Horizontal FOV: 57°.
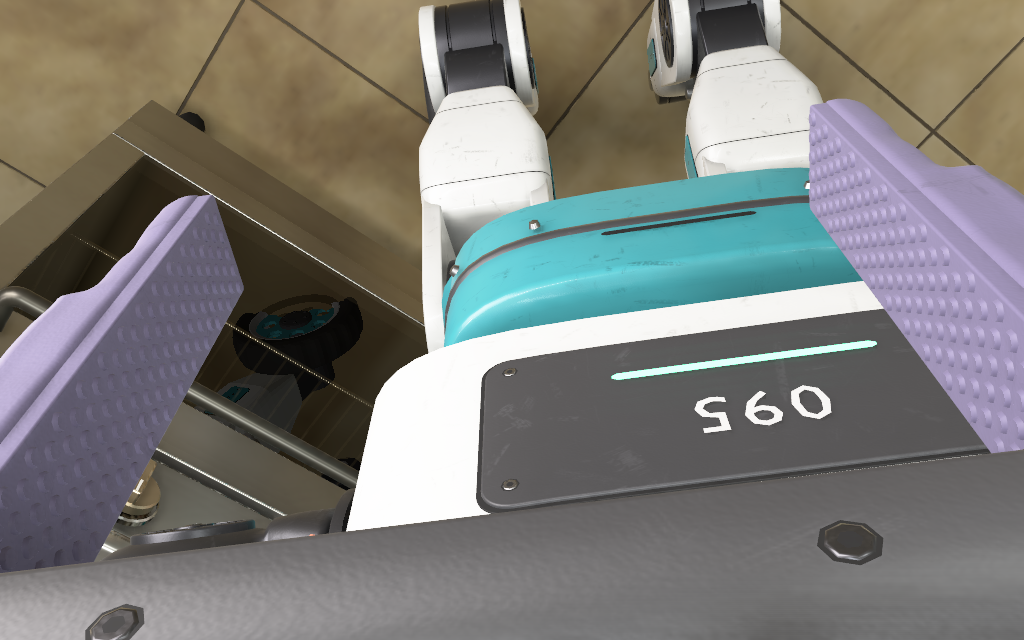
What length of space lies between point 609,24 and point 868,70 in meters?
0.408

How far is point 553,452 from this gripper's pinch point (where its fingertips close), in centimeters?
14.1

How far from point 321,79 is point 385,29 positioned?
5.04 inches

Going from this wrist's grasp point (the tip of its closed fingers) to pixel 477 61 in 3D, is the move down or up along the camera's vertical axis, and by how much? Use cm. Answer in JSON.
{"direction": "up", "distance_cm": 23.6}

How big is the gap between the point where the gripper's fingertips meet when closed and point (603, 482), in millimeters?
133

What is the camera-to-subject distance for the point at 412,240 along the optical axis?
1573 millimetres

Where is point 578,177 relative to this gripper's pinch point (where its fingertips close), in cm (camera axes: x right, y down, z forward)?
(10.8, -20.5, 131.3)

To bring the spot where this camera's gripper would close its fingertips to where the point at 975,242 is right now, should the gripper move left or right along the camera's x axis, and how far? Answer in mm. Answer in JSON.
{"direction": "right", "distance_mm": 66}

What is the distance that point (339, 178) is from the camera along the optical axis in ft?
4.984

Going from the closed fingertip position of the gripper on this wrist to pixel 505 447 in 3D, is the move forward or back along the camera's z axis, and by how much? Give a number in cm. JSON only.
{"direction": "forward", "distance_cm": 12.9}

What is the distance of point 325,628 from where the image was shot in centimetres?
7.2

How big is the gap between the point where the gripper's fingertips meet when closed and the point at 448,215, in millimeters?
655

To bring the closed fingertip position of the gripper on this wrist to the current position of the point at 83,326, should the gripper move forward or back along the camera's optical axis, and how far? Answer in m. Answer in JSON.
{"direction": "back", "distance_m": 0.054}

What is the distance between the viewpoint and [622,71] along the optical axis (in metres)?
1.437

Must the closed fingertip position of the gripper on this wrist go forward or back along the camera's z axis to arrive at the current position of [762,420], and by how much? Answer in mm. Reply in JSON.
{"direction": "forward", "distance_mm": 116}

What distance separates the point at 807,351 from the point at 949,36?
1271mm

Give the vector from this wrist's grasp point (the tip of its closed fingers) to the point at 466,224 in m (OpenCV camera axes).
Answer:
(-0.042, -0.062, 0.660)

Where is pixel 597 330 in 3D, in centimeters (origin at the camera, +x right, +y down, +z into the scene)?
(3.7, 0.4, 40.0)

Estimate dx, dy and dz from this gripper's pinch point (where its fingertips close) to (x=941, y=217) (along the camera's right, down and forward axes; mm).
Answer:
(65, 11, -66)

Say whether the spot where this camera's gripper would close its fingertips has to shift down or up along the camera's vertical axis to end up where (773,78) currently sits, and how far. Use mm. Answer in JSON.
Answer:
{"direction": "up", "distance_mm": 198}
